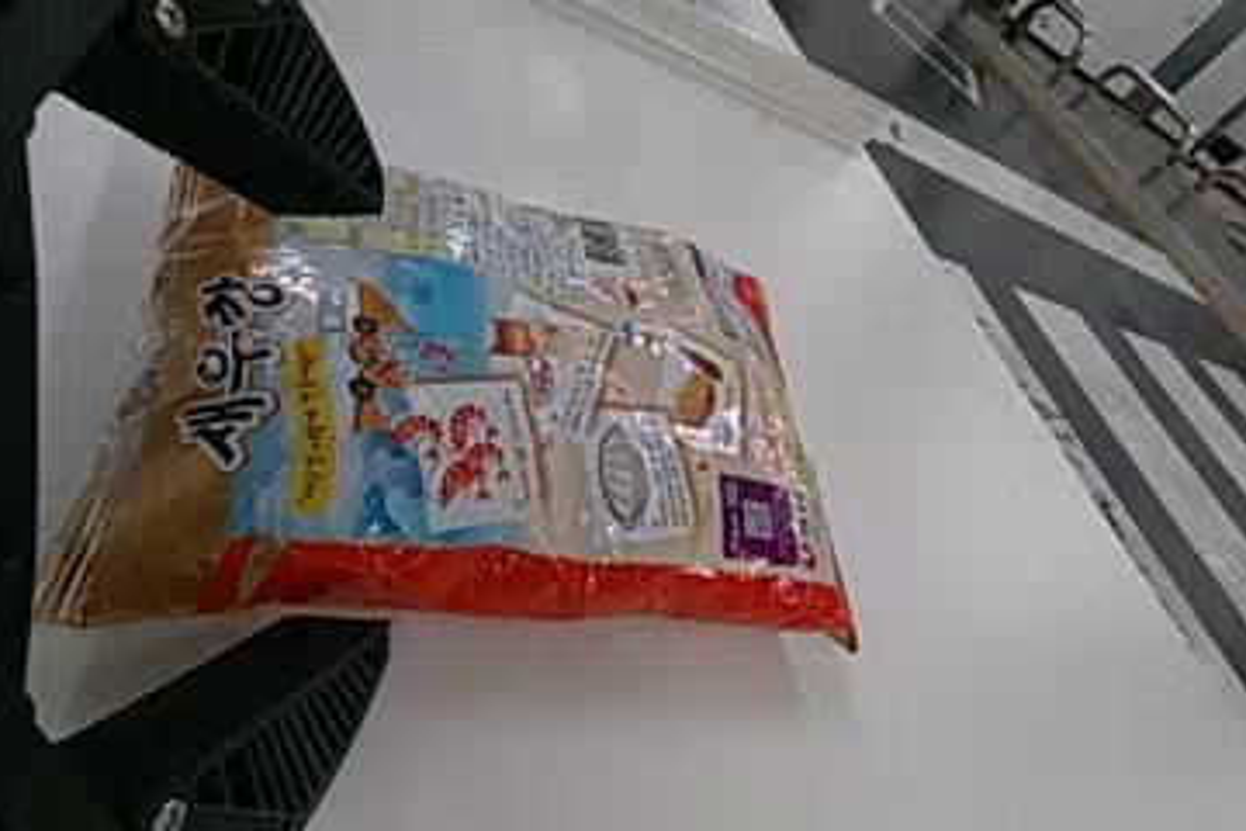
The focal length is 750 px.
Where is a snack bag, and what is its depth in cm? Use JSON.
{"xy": [458, 417], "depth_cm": 18.9}
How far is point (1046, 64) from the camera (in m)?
7.730
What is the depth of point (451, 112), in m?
0.364
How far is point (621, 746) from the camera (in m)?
0.211
